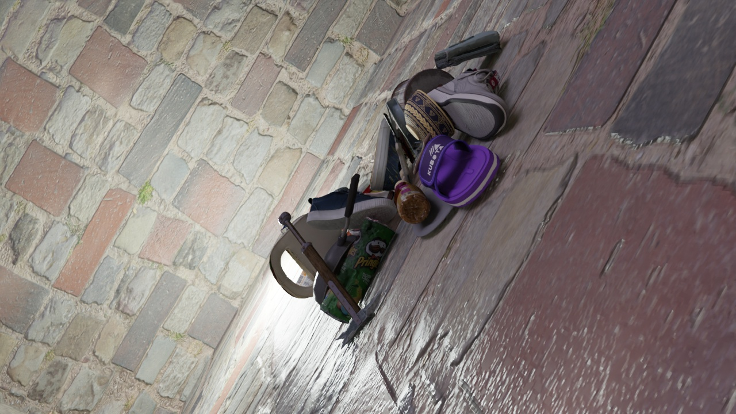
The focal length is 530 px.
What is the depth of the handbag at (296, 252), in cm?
130.7
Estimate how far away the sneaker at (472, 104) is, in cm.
96.7
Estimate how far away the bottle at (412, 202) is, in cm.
102.7
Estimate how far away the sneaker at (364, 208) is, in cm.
120.4
